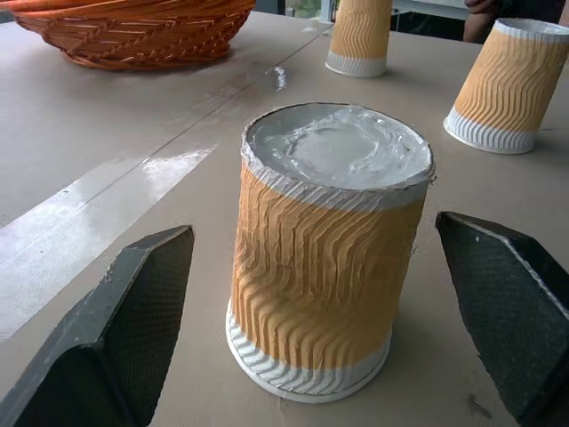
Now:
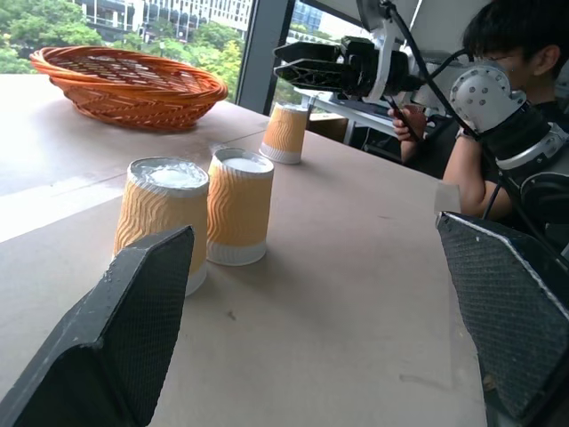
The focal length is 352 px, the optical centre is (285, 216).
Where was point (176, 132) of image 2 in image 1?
[210, 64]
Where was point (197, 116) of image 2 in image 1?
[233, 34]
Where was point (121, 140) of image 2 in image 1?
[143, 92]
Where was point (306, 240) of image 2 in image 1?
[479, 195]
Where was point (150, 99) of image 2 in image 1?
[167, 17]
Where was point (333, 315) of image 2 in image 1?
out of view
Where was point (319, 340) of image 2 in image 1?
out of view
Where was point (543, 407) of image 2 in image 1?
on the gripper
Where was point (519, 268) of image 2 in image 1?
on the gripper
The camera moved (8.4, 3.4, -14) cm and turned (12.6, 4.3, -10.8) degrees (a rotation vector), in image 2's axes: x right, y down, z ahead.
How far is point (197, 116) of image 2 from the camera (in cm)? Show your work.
Same point in image 1: (233, 34)
Lens distortion: small
Without the rotation = (233, 34) rotated by (-12.6, -4.3, 10.8) degrees = (237, 114)
Shift in x = 237 − 197 = 40 px
Pixels from centre = 237 − 285 = -48 px
Depth = (focal length × move right − pixels from centre × move ahead) / shift = (352 × 8.4 − (-48) × (-14)) / 40 = (2956.8 − 672) / 40 = 2284.8 / 40 = 57.1 cm
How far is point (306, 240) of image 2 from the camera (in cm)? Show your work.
Same point in image 1: (479, 195)
Lens distortion: small
Without the rotation = (479, 195) rotated by (-12.6, -4.3, 10.8) degrees = (443, 306)
Shift in x = 443 − 306 = 137 px
Pixels from centre = 443 − 285 = 158 px
Depth = (focal length × move right − pixels from centre × move ahead) / shift = (352 × 8.4 − 158 × (-14)) / 137 = (2956.8 − (-2212)) / 137 = 5168.8 / 137 = 37.7 cm
